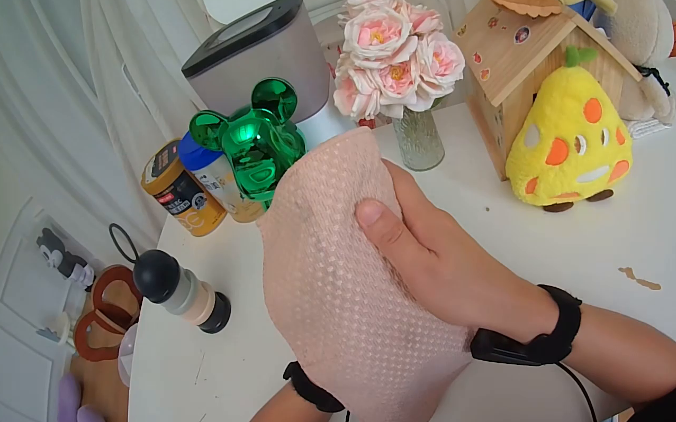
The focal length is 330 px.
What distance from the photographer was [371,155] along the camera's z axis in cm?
21.9

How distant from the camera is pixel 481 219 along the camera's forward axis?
0.44m

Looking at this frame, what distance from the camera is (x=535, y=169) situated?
1.116 ft

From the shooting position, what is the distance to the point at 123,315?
178.2 cm

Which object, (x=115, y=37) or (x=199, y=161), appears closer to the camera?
(x=199, y=161)

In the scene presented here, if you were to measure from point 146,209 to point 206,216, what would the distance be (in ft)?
2.22

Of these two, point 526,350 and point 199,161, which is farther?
point 199,161

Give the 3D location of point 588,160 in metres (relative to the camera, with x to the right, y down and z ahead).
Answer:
(0.298, -0.059, 0.304)

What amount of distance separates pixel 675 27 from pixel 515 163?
30.13 inches

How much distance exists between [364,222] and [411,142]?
317 mm

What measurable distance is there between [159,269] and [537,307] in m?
0.46

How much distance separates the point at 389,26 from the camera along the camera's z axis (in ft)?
1.13

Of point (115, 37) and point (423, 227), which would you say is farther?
point (115, 37)

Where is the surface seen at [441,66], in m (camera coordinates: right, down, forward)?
(0.126, -0.185, 0.370)

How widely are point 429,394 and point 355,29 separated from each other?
409mm

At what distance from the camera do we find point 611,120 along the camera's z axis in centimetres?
28.1

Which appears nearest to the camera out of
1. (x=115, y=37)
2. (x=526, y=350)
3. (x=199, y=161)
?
(x=526, y=350)

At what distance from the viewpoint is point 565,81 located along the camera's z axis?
0.921 feet

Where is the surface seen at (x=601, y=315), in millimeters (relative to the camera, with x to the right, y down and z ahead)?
(193, 84, 177)

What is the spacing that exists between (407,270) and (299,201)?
0.267 ft

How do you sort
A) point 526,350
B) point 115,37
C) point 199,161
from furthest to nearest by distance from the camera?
point 115,37, point 199,161, point 526,350

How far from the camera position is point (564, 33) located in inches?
10.13

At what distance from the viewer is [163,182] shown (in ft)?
1.81
